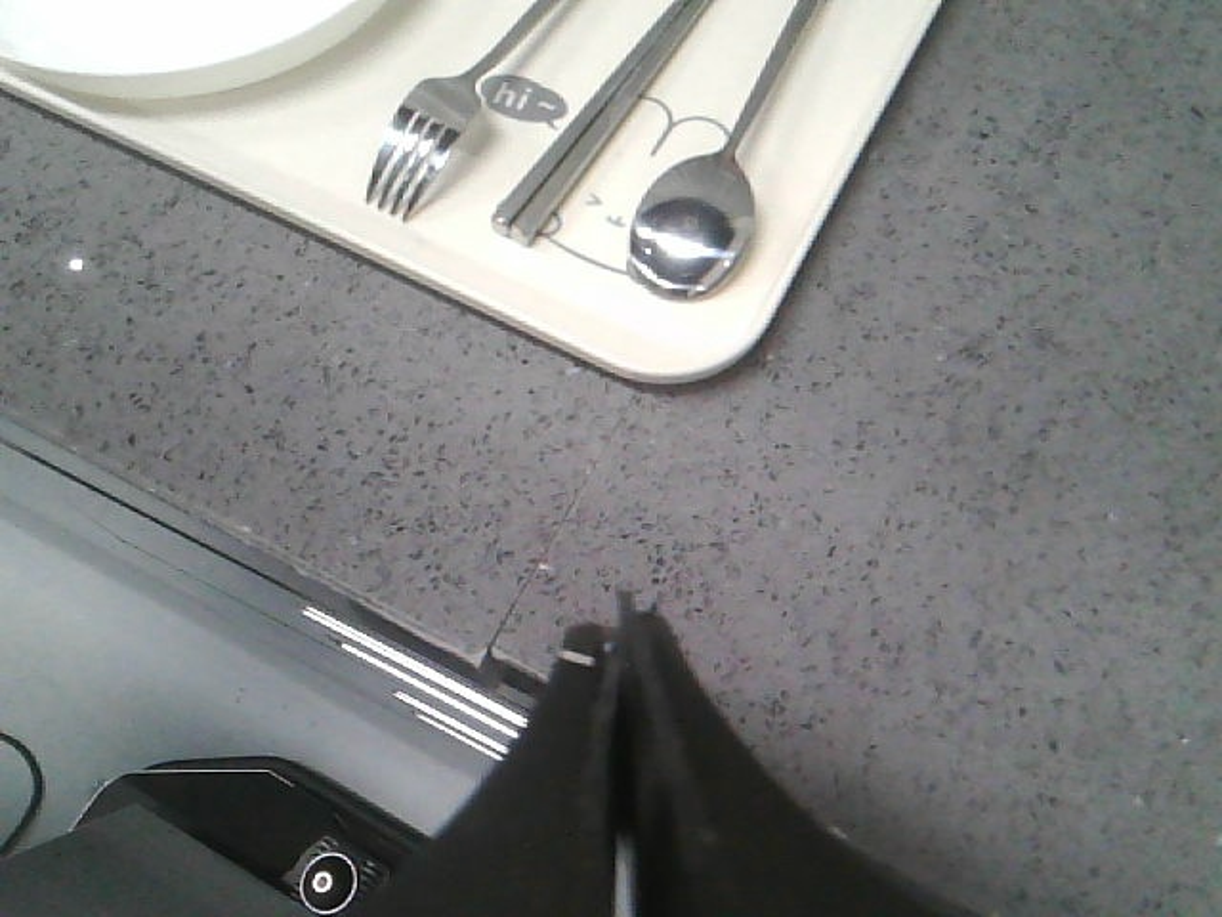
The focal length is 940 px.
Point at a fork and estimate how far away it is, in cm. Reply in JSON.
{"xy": [434, 113], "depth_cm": 30.3}
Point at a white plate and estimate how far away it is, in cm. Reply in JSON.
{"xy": [125, 48], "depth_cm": 33.1}
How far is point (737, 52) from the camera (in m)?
0.334
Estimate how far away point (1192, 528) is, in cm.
25.9
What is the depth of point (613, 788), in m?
0.087
